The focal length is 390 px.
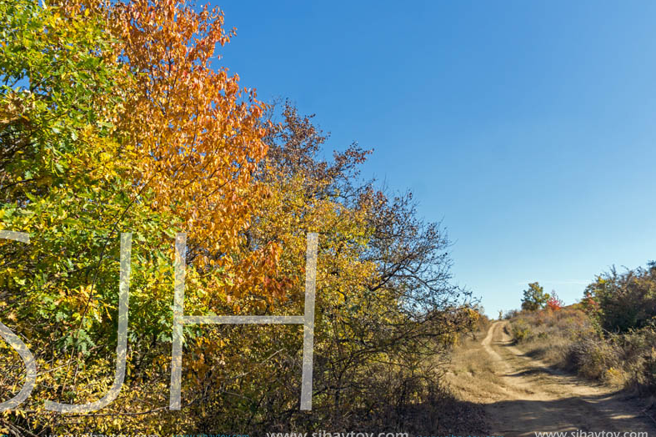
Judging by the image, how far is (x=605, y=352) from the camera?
16.3 m

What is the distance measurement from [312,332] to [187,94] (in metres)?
4.90

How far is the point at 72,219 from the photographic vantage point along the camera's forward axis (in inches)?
162

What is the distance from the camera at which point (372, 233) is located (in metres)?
13.6

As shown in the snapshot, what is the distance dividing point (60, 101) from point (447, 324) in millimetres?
10826

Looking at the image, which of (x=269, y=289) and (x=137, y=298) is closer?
(x=137, y=298)

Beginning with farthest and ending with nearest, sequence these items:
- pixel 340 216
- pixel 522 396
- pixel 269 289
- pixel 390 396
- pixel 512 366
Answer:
pixel 512 366
pixel 522 396
pixel 340 216
pixel 390 396
pixel 269 289

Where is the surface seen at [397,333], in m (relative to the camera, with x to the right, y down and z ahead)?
(1.82, 3.03, 10.27)

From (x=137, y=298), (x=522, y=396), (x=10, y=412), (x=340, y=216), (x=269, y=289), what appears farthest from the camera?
(x=522, y=396)

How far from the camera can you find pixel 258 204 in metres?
7.89

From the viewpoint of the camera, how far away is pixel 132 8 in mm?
6862

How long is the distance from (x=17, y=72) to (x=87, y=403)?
4136 millimetres

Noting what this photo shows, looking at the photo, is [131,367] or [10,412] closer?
[10,412]

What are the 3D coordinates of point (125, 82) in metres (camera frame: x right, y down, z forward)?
(-3.12, -2.08, 5.91)

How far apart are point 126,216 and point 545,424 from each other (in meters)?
11.6

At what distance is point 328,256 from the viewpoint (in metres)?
9.38

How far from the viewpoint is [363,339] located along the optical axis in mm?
8861

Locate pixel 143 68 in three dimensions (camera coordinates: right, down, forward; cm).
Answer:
(-325, -264, 678)

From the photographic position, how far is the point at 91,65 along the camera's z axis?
4.83m

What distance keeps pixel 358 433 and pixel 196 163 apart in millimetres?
6132

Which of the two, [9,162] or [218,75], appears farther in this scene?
[218,75]

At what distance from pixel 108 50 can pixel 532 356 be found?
86.7 feet

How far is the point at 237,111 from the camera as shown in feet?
21.4
